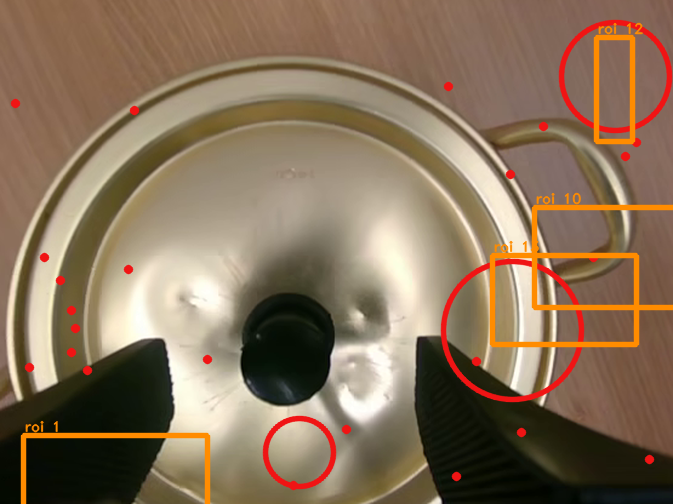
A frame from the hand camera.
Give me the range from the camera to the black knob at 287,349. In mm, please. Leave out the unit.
123
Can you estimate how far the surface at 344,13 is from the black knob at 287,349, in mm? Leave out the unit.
161
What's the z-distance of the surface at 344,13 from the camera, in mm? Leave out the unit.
210
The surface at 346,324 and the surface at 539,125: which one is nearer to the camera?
surface at 346,324
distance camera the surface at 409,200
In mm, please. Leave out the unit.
151
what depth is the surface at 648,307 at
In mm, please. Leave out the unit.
236
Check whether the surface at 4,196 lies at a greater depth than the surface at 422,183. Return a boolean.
True
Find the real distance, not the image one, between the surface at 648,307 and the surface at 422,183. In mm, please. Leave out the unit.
163
